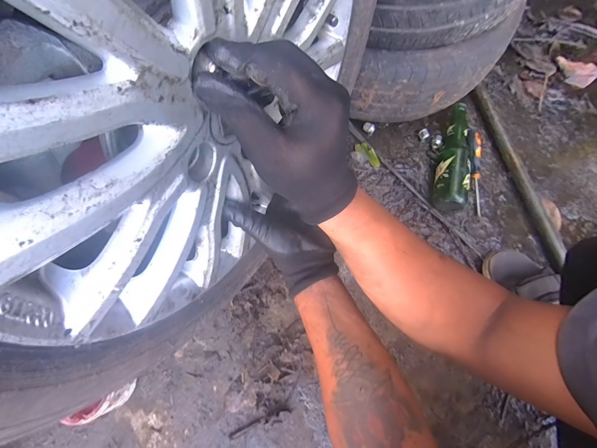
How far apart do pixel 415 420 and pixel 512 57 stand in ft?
2.81

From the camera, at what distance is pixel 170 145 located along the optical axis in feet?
0.65

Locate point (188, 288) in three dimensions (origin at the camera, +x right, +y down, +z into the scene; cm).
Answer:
(-12.0, 7.1, 32.6)

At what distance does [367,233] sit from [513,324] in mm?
141

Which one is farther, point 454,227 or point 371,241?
point 454,227

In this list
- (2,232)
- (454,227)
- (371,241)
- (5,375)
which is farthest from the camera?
(454,227)

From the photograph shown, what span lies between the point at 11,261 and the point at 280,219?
0.22 m

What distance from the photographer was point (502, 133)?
0.65 m

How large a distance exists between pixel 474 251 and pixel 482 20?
411mm

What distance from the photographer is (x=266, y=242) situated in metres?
0.32

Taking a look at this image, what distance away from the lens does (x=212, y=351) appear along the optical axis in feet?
1.87

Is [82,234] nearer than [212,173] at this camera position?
Yes

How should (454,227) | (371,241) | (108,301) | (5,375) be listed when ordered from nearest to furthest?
(5,375), (108,301), (371,241), (454,227)

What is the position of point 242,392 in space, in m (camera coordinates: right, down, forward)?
(-0.102, 0.307, 0.542)

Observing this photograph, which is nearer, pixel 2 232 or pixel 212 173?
pixel 2 232

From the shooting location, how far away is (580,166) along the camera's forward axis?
648mm

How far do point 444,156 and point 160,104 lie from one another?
0.61 meters

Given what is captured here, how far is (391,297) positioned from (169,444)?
51.7 centimetres

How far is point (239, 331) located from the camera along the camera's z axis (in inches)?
22.68

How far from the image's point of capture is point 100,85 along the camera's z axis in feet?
0.47

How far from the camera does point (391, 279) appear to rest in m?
0.27

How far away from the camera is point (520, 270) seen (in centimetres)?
57.0

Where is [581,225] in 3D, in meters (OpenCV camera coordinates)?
(0.586, 0.002, 0.617)
